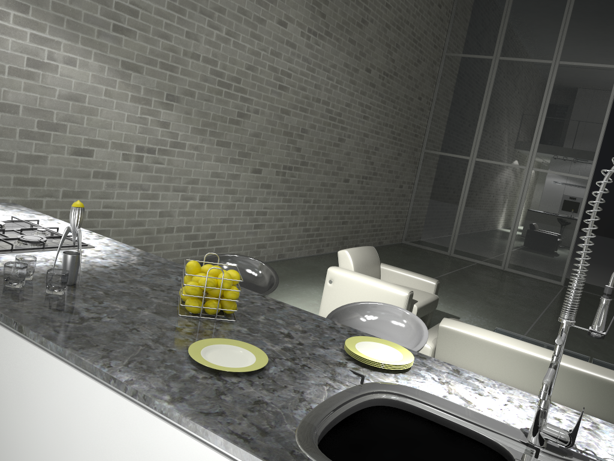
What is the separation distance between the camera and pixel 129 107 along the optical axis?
470 cm

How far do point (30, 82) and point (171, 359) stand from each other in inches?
132

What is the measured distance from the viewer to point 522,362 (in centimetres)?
306

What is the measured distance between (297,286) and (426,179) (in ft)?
19.1

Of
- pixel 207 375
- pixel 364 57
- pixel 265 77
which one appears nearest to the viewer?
pixel 207 375

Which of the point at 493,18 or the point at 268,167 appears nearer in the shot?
the point at 268,167

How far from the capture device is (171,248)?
5.55 metres

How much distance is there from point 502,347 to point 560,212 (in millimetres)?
7685

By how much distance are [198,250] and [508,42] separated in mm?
7664

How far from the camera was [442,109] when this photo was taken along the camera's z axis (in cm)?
1090

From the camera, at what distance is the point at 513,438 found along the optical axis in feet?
4.26

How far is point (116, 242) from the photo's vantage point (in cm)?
252

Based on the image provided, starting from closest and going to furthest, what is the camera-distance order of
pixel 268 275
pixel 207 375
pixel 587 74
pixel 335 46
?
pixel 207 375, pixel 268 275, pixel 335 46, pixel 587 74

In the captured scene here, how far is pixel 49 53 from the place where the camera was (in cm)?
397

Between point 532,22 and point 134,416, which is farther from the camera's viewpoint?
point 532,22

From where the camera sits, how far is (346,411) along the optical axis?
1315 mm

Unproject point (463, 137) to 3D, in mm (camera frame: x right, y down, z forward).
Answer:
(3156, -1864, 10702)

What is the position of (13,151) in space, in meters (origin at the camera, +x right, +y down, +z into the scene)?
(-2.16, -0.58, 3.92)

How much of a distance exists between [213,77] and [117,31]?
1.24 meters

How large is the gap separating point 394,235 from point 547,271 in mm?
2957

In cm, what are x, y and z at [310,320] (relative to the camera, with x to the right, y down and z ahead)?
(1, 32, 190)

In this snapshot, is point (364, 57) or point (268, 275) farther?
point (364, 57)

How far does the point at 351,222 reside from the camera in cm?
909
